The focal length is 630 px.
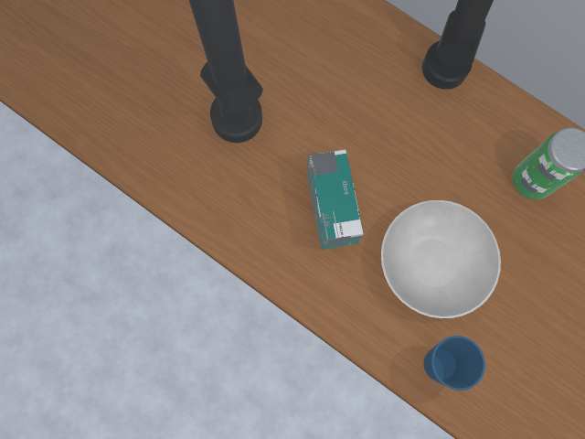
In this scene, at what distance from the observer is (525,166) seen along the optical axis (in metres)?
0.961

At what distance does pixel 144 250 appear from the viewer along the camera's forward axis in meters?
1.717

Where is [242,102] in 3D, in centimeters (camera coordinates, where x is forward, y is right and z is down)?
(89.4, -7.1, -16.5)

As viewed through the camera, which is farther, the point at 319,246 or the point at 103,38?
the point at 103,38

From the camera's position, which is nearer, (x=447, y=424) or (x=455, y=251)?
(x=447, y=424)

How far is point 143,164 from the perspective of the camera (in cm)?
100.7

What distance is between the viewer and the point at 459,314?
915mm

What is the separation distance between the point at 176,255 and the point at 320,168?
2.866 ft

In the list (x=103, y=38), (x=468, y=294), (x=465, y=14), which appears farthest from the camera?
(x=103, y=38)

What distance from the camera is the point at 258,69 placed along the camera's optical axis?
1.053m

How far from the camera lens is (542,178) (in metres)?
0.925

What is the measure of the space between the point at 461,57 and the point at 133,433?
1.211m

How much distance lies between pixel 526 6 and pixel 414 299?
1.829 ft

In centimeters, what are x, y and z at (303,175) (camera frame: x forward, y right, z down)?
(100.9, 1.7, -7.1)

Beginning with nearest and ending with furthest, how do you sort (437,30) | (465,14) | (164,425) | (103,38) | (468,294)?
(465,14), (468,294), (103,38), (437,30), (164,425)

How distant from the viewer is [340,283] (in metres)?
0.968

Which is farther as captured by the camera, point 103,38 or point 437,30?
point 437,30

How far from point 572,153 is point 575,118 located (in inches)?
17.42

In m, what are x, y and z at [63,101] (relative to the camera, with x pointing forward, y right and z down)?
(1.030, -0.373, -0.193)

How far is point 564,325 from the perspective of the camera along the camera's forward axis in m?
0.961

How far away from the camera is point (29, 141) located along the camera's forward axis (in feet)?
5.856

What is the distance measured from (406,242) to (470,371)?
0.213 meters

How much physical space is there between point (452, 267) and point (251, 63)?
466 mm
